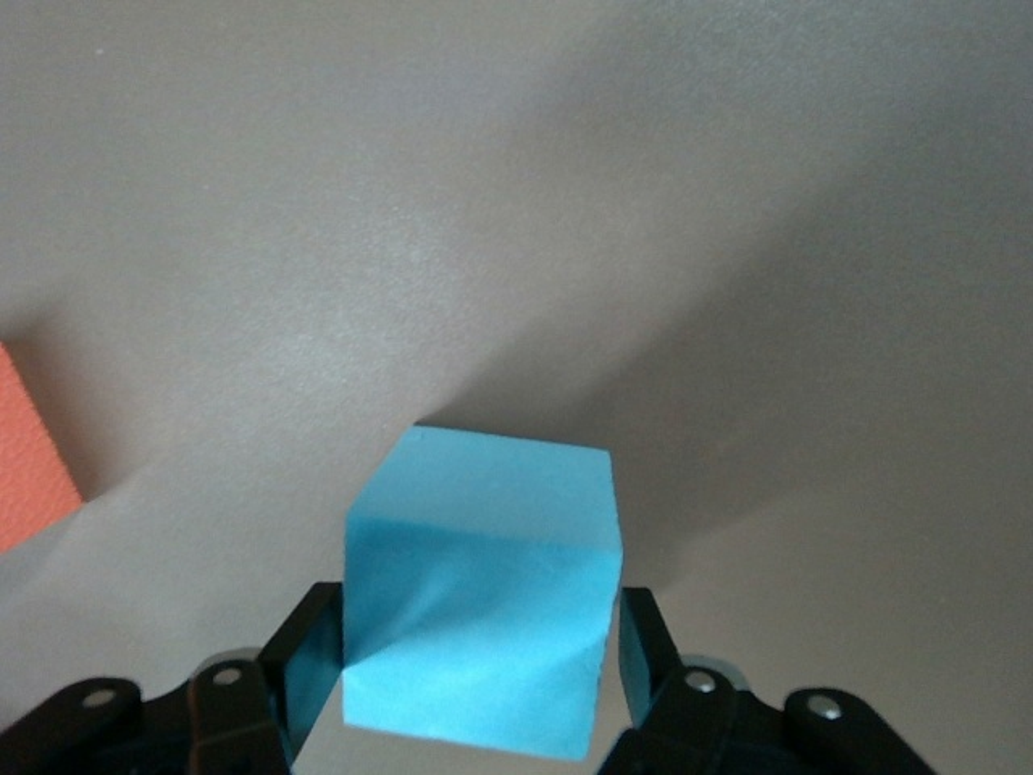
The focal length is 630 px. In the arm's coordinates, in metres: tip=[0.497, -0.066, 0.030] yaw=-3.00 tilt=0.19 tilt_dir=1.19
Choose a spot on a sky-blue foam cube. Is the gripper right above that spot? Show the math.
Sky-blue foam cube: at (485, 590)
Spot straight below the gripper: (482, 631)
Gap right in the picture ≈ 0.005 m
Gap up in the picture ≈ 0.026 m
Picture right, in the arm's axes = (cos(yaw), sin(yaw)) = (cos(-3.00), sin(-3.00)) = (-0.990, -0.141)
Picture up, in the arm's axes = (-sin(yaw), cos(yaw)) = (0.141, -0.990)
Move = gap right · picture right + gap up · picture up = 0.005 · (-0.990, -0.141) + 0.026 · (0.141, -0.990) = (-0.001, -0.026) m
Goal = tip + move = (0.497, -0.066) + (-0.001, -0.026) = (0.496, -0.092) m
Length of the move = √((-0.001)² + (-0.026)²) = 0.026 m
Lined up (within 0.02 m)? 0.026 ≥ 0.02, so no
